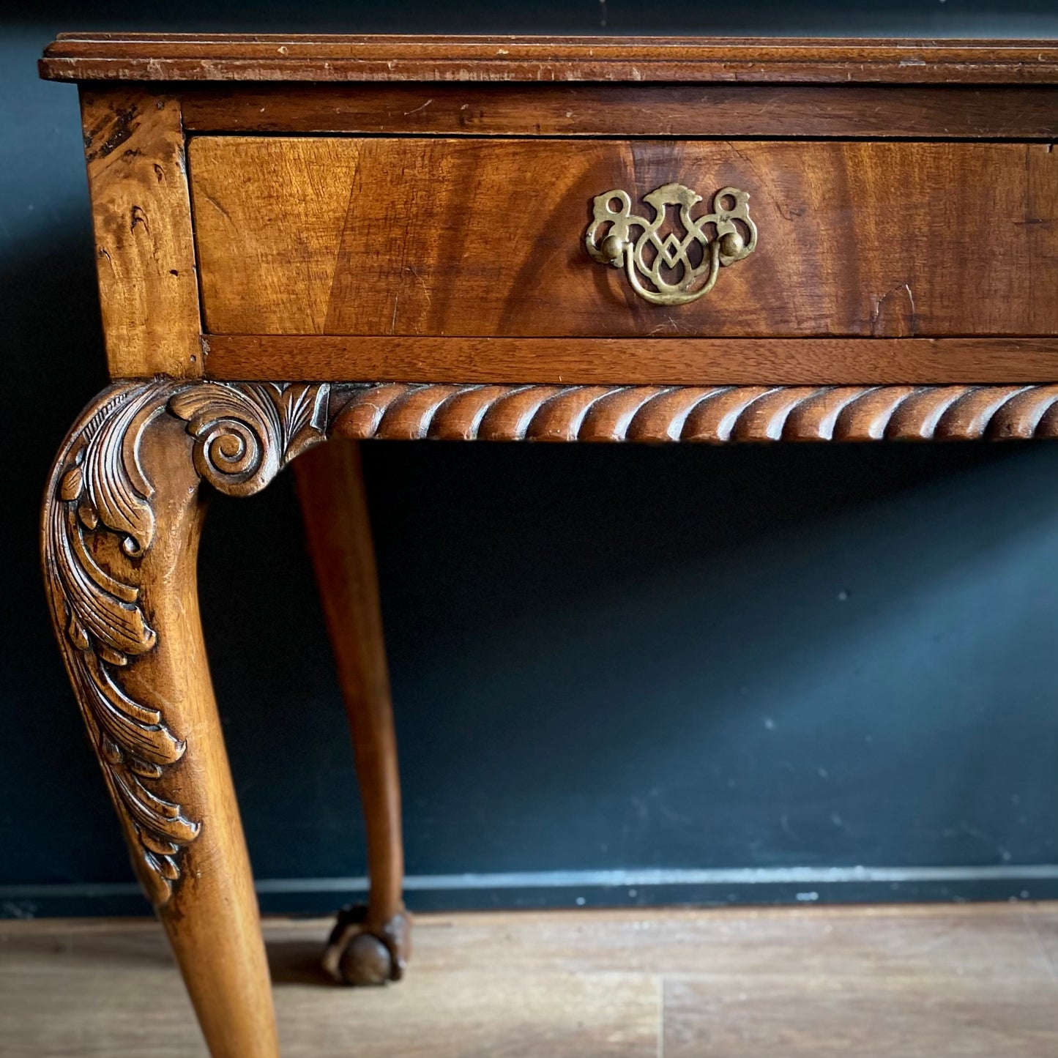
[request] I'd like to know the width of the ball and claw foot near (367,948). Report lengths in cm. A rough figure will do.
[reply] 8cm
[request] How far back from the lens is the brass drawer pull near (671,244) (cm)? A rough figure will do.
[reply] 96cm
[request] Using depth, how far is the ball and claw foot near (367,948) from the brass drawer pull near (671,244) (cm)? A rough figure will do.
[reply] 73cm
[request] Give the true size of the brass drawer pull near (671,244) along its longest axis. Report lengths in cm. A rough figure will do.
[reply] 10cm
